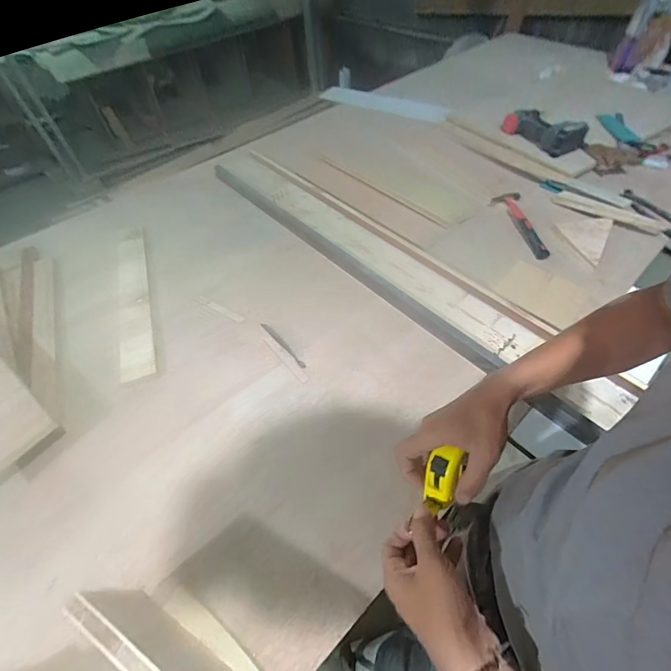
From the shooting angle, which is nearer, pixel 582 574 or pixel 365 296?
pixel 582 574

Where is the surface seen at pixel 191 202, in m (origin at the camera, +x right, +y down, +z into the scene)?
(-0.464, -0.428, 1.119)

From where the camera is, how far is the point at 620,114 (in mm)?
1199

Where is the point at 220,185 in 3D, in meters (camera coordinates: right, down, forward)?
(-0.396, -0.519, 1.202)

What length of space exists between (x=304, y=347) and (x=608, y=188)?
979mm

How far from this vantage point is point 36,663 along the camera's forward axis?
460 millimetres

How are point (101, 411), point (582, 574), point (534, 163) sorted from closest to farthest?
point (582, 574) → point (101, 411) → point (534, 163)

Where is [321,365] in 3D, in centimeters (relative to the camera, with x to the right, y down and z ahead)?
(-2.8, 6.1, 70.6)

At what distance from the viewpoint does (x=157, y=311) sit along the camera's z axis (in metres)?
0.820

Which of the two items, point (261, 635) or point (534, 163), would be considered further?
point (534, 163)

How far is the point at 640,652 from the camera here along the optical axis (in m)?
0.207

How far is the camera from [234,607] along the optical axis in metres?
0.479

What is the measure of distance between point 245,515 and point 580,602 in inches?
17.35

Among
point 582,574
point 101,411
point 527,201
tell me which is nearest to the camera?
point 582,574

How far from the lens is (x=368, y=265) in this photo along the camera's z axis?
868mm

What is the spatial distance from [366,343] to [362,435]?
197mm

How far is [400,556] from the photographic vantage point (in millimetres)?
348

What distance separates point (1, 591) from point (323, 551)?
0.475 metres

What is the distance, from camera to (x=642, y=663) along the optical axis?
20.5cm

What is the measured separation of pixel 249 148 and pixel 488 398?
1316mm

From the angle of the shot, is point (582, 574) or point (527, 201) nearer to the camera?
point (582, 574)

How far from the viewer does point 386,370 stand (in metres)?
0.691

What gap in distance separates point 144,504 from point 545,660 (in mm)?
563
